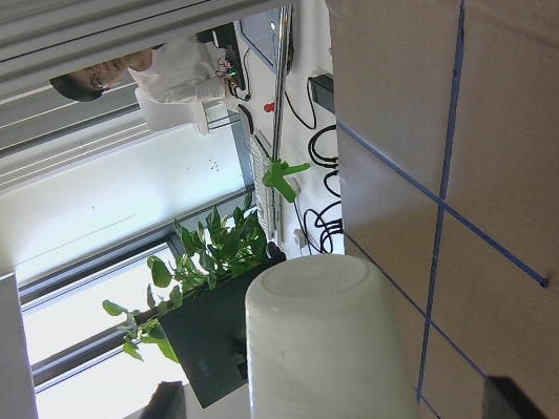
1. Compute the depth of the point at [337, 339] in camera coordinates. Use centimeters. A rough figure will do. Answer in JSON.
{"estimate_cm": 18}
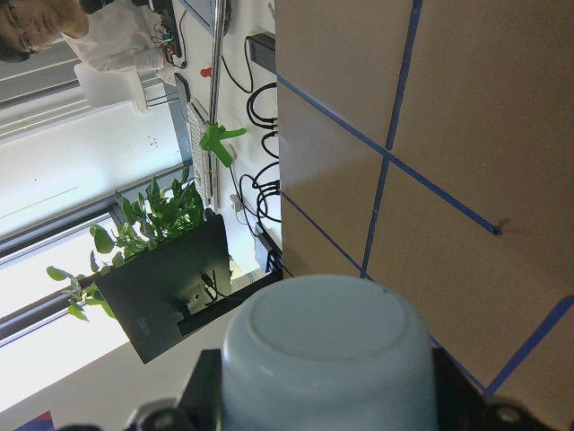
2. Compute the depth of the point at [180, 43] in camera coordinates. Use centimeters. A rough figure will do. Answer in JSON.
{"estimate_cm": 111}
